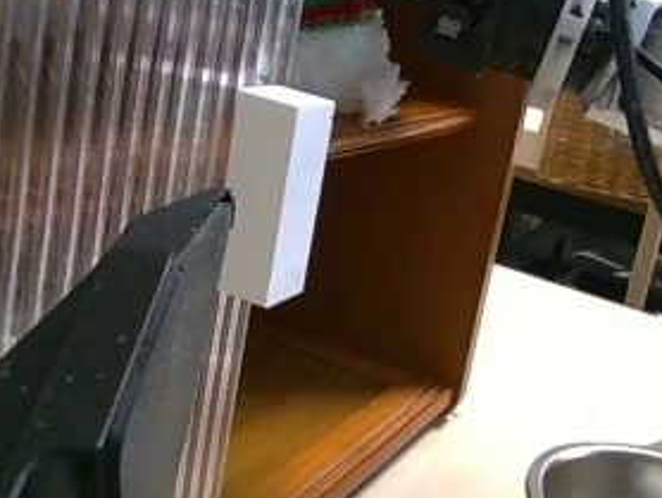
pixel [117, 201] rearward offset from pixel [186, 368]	14.9 centimetres
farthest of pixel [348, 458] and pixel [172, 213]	Pixel [348, 458]
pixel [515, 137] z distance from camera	45.8 centimetres
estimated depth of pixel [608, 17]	32.9 centimetres
